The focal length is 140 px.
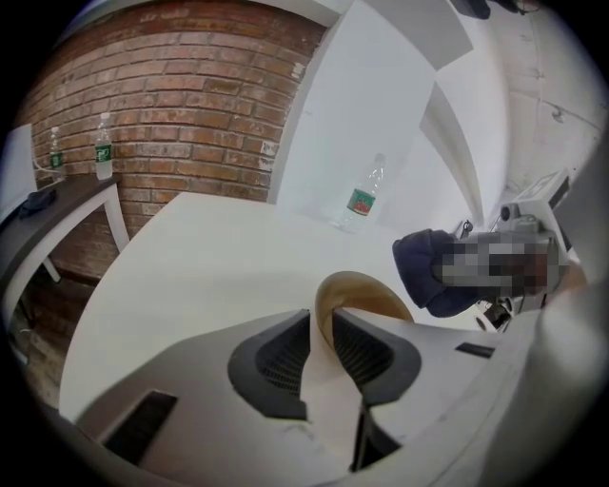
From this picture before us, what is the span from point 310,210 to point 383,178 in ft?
0.97

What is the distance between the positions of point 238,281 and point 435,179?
1.31 metres

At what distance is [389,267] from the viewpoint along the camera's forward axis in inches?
12.67

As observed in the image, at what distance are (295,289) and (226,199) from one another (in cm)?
29.6

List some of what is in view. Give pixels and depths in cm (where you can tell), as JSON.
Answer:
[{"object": "dark side table", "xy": [56, 204]}, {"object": "brick wall", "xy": [172, 104]}, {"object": "bowl", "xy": [366, 297]}, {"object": "bottle", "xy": [363, 197], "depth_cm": 34.1}]

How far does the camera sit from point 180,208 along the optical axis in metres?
0.23

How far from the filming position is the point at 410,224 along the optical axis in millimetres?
1016

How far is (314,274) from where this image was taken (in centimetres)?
22.1

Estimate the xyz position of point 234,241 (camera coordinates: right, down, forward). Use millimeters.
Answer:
(-126, 2, 216)

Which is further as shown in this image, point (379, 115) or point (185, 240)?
point (379, 115)

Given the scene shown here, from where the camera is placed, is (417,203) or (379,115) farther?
(417,203)

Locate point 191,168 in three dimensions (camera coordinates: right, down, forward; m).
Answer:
(-0.419, -0.249, 0.382)

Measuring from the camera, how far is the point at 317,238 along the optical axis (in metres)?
0.32

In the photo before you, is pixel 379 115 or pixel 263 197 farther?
pixel 263 197

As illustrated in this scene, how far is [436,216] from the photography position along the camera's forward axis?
111.8 cm

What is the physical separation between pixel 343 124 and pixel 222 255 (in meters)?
0.42

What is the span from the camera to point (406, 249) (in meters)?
0.12

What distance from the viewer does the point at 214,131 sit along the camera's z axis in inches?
13.69
